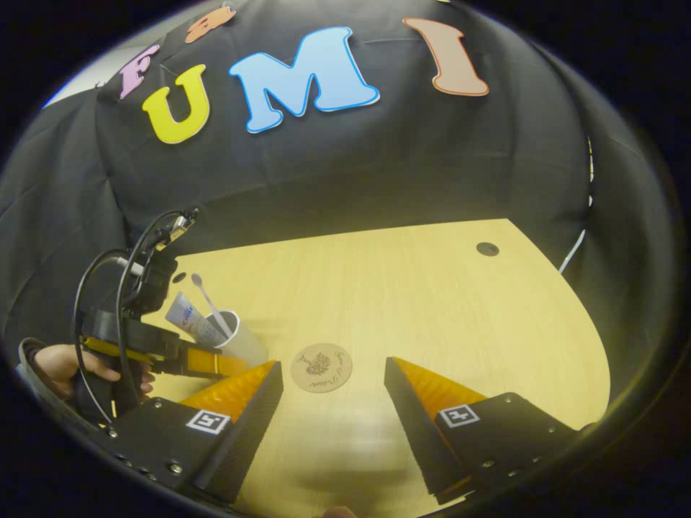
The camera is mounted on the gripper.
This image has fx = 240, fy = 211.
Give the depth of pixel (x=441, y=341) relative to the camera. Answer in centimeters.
29.7cm
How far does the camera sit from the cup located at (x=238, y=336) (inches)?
10.2in
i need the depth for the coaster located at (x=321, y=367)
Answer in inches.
11.5in
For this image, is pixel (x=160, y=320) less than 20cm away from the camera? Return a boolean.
false
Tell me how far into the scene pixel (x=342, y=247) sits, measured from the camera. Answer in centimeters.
57.8cm
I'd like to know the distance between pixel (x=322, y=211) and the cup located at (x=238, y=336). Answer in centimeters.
45.6cm
